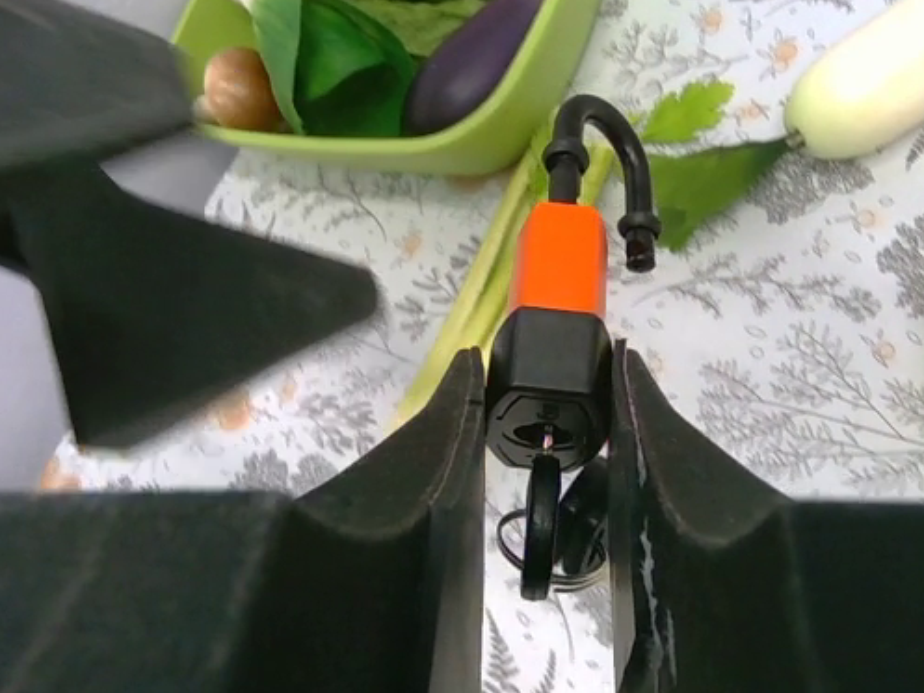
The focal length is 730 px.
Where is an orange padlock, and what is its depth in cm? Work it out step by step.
Pixel: (564, 259)
Edges: (499, 331), (612, 361)
Size in the image = √((612 - 499)² + (361 - 331)²) = 117 px
Real size ≈ 2.1 cm
Depth = focal length · real size / size in the image = 730 · 2.1 / 117 = 13.1 cm
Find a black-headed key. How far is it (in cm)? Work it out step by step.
Pixel: (543, 523)
Edges: (533, 599), (547, 453)
Size in the image = √((547 - 533)² + (599 - 453)²) = 147 px
Real size ≈ 2.5 cm
Depth = focal length · real size / size in the image = 730 · 2.5 / 147 = 12.4 cm
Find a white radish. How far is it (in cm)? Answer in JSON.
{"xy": [906, 62], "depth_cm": 35.5}
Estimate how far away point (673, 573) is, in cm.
6.3
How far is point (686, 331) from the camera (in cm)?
40.0
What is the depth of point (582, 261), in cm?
13.8
